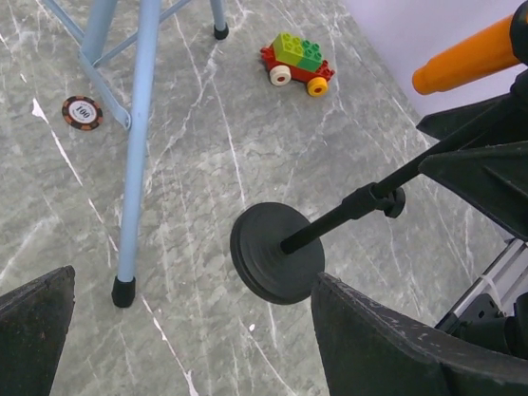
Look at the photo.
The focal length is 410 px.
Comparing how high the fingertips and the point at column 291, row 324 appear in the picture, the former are higher.
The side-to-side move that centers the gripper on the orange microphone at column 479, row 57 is 19.8 cm to the right.
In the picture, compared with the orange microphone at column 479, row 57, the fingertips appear lower.
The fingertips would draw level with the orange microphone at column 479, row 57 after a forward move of 20.1 cm.
